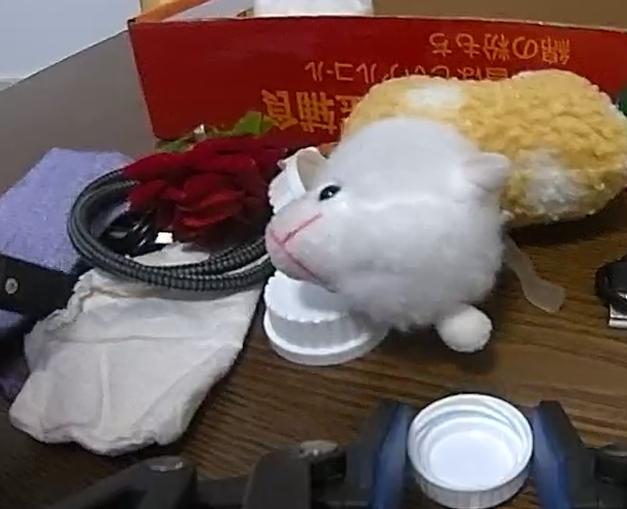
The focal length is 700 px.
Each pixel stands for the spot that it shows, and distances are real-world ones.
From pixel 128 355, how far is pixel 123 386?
0.014 m

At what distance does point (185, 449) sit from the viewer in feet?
0.620

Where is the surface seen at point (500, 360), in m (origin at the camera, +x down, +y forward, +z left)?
(0.031, 0.196, -0.054)

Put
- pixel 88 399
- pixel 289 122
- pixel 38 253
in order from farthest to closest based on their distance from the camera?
pixel 289 122
pixel 38 253
pixel 88 399

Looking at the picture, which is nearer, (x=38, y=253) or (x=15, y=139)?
(x=38, y=253)

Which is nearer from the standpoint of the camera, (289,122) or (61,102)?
(289,122)

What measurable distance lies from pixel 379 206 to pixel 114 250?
0.126 metres

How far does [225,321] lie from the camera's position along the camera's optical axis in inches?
8.87

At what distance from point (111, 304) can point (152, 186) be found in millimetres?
43

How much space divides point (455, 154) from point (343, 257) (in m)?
0.040

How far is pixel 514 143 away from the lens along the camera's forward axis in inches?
8.30

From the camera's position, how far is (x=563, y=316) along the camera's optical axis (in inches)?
8.16

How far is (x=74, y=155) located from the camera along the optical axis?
33.0cm

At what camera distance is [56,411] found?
195mm

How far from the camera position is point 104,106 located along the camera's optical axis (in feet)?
1.557

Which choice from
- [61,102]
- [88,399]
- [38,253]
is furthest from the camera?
[61,102]

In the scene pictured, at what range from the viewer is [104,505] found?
8.5 centimetres

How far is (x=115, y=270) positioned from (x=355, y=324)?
0.277ft

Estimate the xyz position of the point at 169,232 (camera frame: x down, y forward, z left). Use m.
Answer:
(-0.008, 0.252, 0.053)

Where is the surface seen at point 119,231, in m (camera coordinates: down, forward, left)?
(-0.009, 0.260, 0.075)

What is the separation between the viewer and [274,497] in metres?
0.085

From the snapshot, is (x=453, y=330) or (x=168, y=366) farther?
(x=168, y=366)

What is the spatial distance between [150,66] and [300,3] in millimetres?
87
